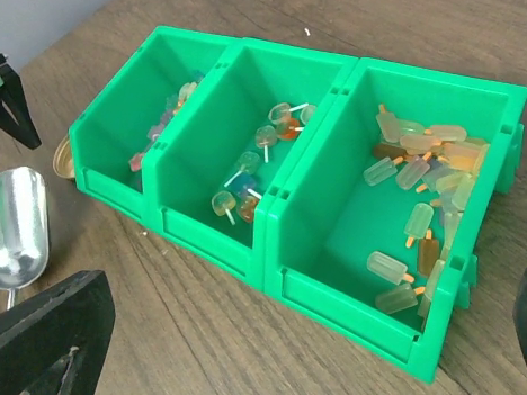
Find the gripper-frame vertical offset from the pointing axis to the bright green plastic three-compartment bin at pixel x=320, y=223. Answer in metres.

0.12 metres down.

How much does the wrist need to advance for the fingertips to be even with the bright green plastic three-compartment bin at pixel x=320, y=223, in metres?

Approximately 0.20 metres.

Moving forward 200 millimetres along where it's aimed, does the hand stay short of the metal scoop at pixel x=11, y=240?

Yes.

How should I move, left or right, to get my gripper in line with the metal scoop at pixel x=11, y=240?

Left.

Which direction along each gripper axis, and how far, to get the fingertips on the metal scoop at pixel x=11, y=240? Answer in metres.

0.30 metres left / 0.20 metres down / 0.27 metres forward.

